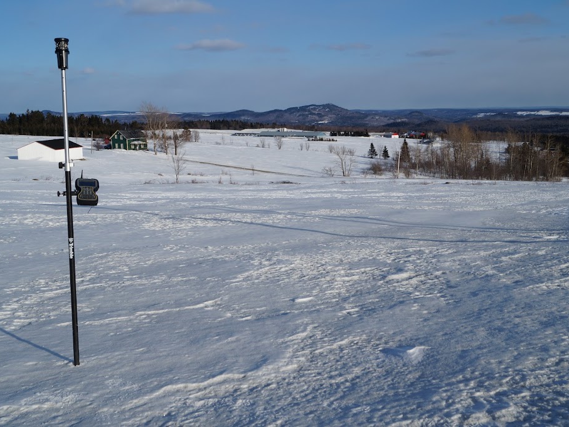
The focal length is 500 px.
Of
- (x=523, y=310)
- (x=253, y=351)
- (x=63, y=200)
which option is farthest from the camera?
(x=63, y=200)

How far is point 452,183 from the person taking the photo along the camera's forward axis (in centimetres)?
4334

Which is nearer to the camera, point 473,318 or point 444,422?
point 444,422

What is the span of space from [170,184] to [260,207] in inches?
783

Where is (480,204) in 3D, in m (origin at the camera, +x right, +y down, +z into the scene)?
(9.87, -0.46, 24.96)

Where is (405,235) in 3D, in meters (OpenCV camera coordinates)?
(3.95, 0.71, 16.22)

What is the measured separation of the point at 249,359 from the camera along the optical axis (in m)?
6.75

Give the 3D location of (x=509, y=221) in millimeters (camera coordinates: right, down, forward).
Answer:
(8452, 295, 18628)

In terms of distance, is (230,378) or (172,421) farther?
(230,378)

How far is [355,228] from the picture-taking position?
58.8ft

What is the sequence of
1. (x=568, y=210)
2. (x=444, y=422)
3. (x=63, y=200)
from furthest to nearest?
1. (x=63, y=200)
2. (x=568, y=210)
3. (x=444, y=422)

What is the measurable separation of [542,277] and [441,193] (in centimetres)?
2238

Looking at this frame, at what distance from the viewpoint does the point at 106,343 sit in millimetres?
7486

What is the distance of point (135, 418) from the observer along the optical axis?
5.29 metres

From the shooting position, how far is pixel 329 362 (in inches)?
260

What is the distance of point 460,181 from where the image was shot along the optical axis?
149 ft

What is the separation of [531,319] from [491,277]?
2753 mm

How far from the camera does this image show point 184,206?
84.8 feet

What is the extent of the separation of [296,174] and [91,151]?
102ft

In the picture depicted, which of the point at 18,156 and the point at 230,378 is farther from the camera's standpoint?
the point at 18,156

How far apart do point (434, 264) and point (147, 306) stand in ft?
22.0

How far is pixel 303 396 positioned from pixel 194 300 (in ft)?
14.6

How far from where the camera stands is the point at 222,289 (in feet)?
34.2
